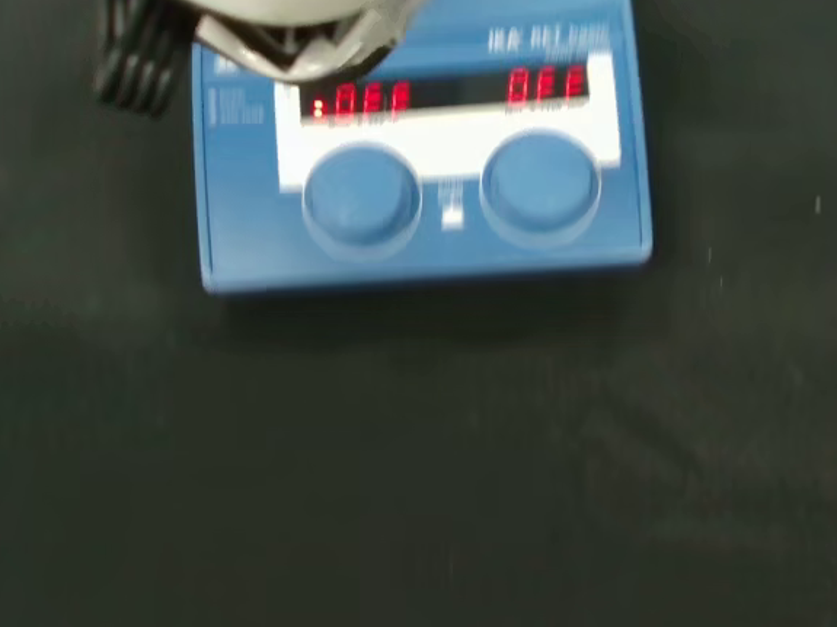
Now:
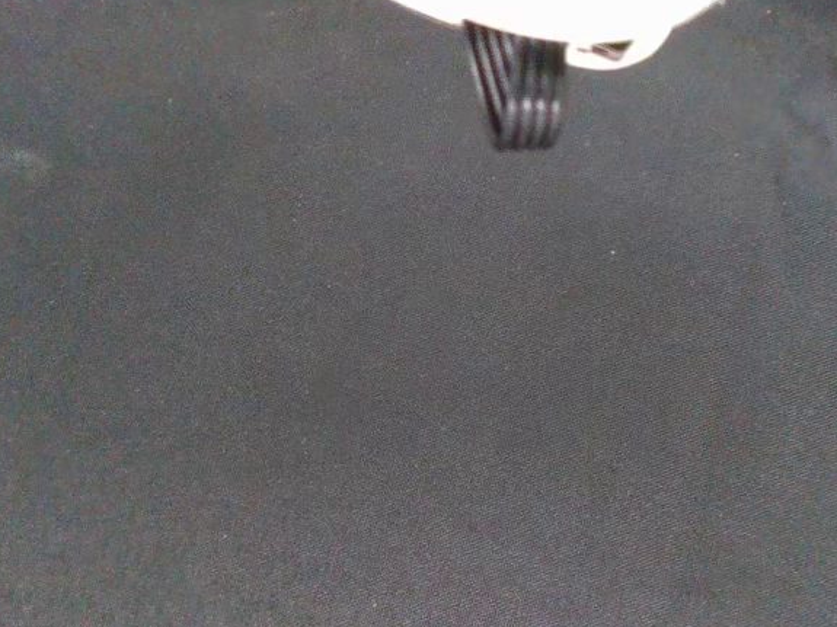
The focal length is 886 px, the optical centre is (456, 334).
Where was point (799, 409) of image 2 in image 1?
out of view
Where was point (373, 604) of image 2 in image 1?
out of view
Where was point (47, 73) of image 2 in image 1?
out of view
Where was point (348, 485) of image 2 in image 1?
out of view
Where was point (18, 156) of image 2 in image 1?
out of view
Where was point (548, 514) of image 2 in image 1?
out of view
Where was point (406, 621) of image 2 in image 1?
out of view
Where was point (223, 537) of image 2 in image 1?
out of view
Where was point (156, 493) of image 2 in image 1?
out of view
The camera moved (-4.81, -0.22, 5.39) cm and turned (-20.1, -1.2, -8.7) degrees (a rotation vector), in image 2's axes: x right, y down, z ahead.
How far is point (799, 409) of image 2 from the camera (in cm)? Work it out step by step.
In image 1: out of view, so can't triangulate
Depth ≈ 25.0 cm
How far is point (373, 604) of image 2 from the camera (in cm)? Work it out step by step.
In image 1: out of view, so can't triangulate
Depth ≈ 24.0 cm
